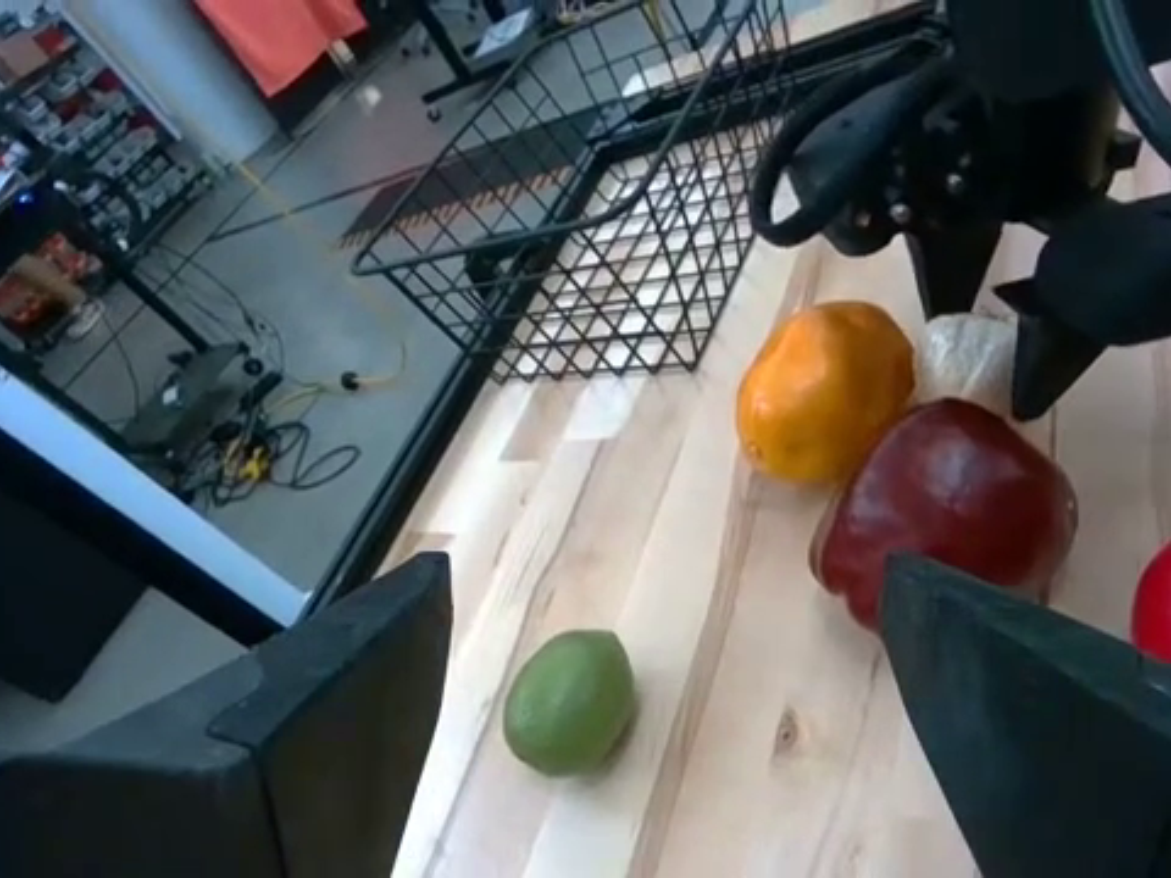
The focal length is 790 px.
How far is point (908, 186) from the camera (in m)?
0.256
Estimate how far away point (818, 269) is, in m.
0.464
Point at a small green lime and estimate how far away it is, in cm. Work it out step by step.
Position in the image: (572, 693)
Opposite edges: (534, 767), (611, 632)
Size in pixels = sqrt((611 - 534)^2 + (767 - 632)^2) = 155 px
True size ≈ 6.0 cm
Depth = focal length * true size / size in pixels = 790 * 6.0 / 155 = 30.6 cm
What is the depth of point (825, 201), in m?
0.255
